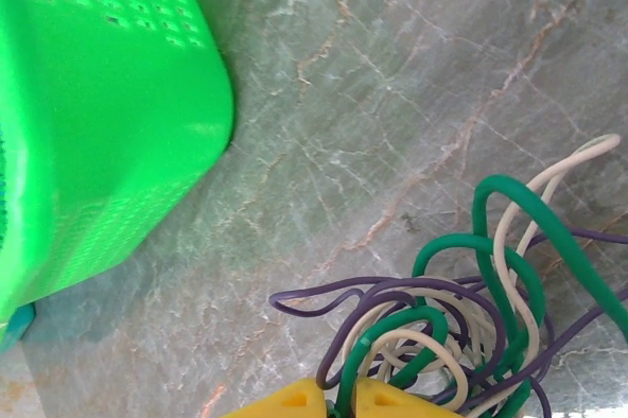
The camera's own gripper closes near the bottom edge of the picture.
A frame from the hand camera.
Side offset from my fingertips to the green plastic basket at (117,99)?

Left 7.5cm

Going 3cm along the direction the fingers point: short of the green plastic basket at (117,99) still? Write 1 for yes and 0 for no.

1

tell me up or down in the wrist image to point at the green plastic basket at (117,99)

Up

